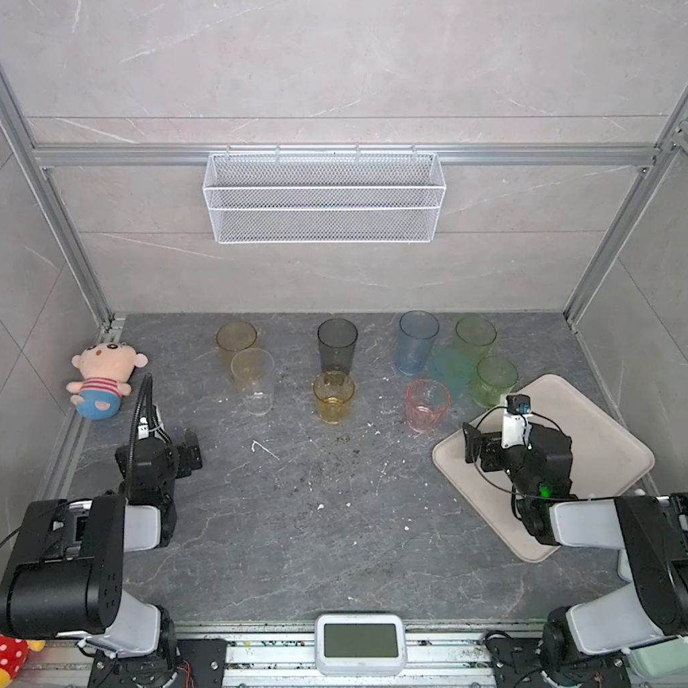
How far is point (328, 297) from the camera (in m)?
1.232
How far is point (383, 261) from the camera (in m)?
1.167
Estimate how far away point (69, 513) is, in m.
0.524
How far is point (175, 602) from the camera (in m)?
0.812
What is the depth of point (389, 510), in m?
0.913
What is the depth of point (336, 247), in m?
1.116
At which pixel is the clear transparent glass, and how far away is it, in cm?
(251, 367), 102.8 cm
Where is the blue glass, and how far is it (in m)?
(418, 329), 1.023 m
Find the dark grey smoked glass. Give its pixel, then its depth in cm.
(336, 337), 100.2 cm
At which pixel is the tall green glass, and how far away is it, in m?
(478, 338), 1.003 m
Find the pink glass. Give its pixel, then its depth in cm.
(425, 403), 106.1 cm
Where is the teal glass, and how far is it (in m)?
(453, 365), 1.048 m
